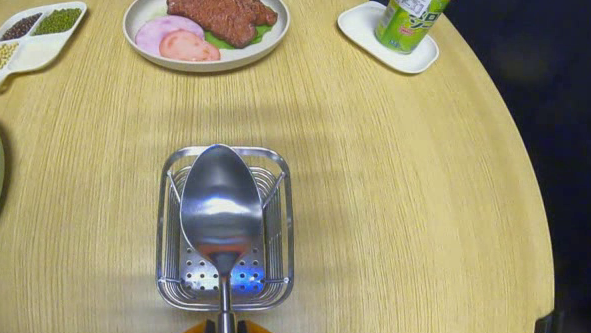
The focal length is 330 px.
Report the point-to-point distance between the spot at (x=95, y=62) and the spoon near (x=221, y=210). Measure in inches.

Approximately 12.9 in

the spot at (x=264, y=94) further than 9 in from cam

Yep

Find the distance between the spoon near (x=221, y=210) and the camera. Measure in inches.

Approximately 5.9 in

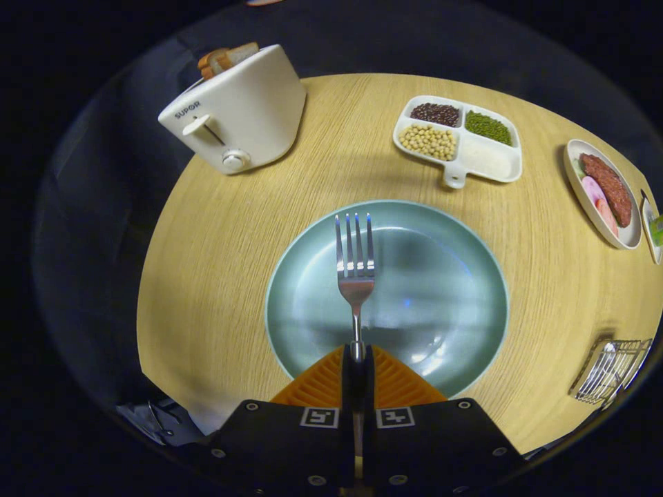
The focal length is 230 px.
Report the point-to-point distance between the round wooden table near (x=222, y=276) and the pale green plate near (x=450, y=303). Measure in inches.

Approximately 10.4 in

the pale green plate near (x=450, y=303) further than 13 in from cam

Nope

Find the distance between the round wooden table near (x=222, y=276) and the camera. Measure in inches.

Approximately 10.5 in

